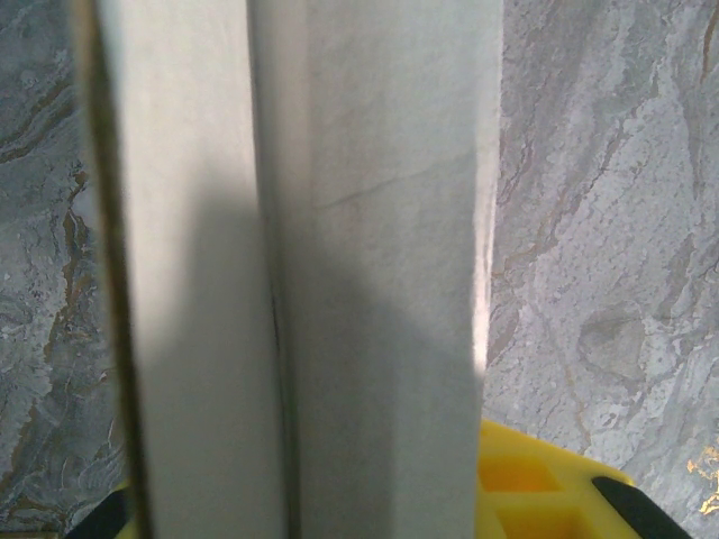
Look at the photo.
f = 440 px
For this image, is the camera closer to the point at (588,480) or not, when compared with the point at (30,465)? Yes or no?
Yes
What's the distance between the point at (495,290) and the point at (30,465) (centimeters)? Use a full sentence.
The straight-line distance between the point at (495,290) and the point at (30,465) is 21 cm.
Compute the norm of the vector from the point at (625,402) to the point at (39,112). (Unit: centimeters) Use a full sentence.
A string stretched from the point at (625,402) to the point at (39,112) would measure 27 cm.
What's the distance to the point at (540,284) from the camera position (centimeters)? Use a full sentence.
Looking through the camera, the point at (540,284) is about 18 cm away.
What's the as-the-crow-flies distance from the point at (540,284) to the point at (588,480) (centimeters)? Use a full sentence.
The real-world distance between the point at (540,284) and the point at (588,480) is approximately 13 cm.
